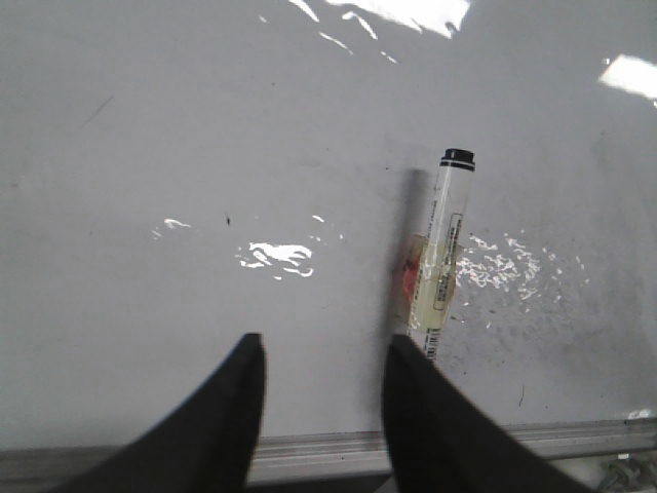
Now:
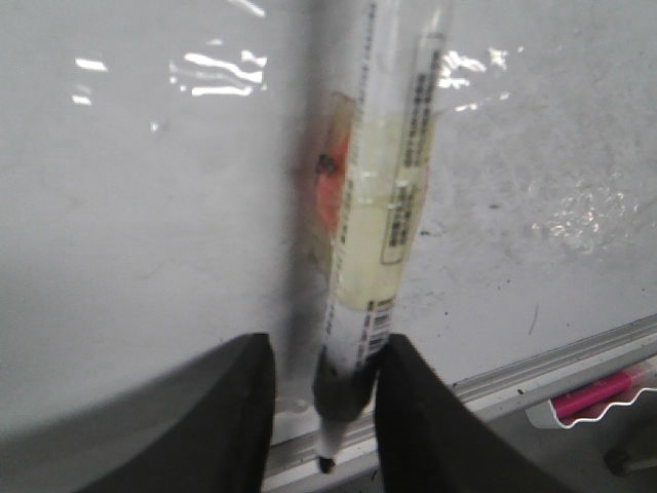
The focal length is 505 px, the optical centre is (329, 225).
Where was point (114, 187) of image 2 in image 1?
[321, 264]
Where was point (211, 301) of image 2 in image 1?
[347, 328]
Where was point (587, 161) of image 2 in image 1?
[547, 296]
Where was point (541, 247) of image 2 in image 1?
[523, 344]
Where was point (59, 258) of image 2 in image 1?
[295, 290]
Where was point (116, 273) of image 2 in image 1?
[313, 303]
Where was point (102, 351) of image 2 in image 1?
[298, 341]
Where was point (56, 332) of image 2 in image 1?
[285, 326]
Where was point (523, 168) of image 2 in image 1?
[507, 292]
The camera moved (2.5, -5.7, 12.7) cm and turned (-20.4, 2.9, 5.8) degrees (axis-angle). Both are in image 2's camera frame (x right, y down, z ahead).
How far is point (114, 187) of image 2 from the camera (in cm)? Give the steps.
In image 1: (321, 264)
Lens distortion: small
Corrected for the turn = (321, 264) rotated by (20.4, -2.9, -5.8) degrees = (289, 83)
Shift in x = 289 - 114 = 175 px
Pixels from centre = 289 - 329 = -40 px
Depth = (focal length * move right - pixels from centre * move ahead) / shift = (505 * 2.5 - (-40) * 12.7) / 175 = (1262.5 - (-508)) / 175 = 1770.5 / 175 = 10.1 cm
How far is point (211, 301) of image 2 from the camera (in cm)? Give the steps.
In image 1: (347, 328)
Lens distortion: small
Corrected for the turn = (347, 328) rotated by (20.4, -2.9, -5.8) degrees = (322, 145)
Shift in y = 145 - 301 = -156 px
Pixels from centre = 145 - 225 = -80 px
Depth = (focal length * move down - pixels from centre * move ahead) / shift = (505 * (-5.7) - (-80) * 12.7) / (-156) = (-2878.5 - (-1016)) / (-156) = -1862.5 / (-156) = 11.9 cm
